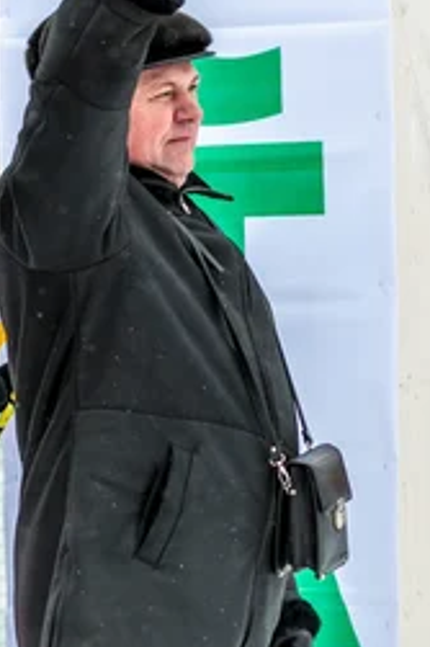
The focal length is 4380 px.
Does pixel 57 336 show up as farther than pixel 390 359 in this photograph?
No

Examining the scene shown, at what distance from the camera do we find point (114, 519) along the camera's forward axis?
226 inches

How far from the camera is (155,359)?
230 inches

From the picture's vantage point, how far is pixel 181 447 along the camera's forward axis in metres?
5.80

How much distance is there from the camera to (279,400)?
621cm

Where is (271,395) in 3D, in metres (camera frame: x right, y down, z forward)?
(0.08, 0.10, 6.15)

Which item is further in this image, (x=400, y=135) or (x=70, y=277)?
(x=400, y=135)

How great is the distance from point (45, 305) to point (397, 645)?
4.99 feet

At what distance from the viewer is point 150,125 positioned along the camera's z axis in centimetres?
621

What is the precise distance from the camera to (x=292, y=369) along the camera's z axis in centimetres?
722

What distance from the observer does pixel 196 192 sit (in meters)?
6.56

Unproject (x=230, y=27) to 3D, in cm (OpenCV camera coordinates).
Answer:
(3, -49, 726)

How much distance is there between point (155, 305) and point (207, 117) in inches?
59.8

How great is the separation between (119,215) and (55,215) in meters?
0.29

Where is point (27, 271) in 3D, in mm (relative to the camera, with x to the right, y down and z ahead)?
(-249, -68, 5810)

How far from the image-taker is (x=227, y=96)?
287 inches

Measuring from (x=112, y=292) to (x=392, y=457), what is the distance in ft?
4.53

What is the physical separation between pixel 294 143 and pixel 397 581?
738 mm

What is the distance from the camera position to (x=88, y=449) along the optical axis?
5777 mm

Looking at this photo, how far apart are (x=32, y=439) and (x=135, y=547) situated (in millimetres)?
328

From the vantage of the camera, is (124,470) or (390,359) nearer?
(124,470)
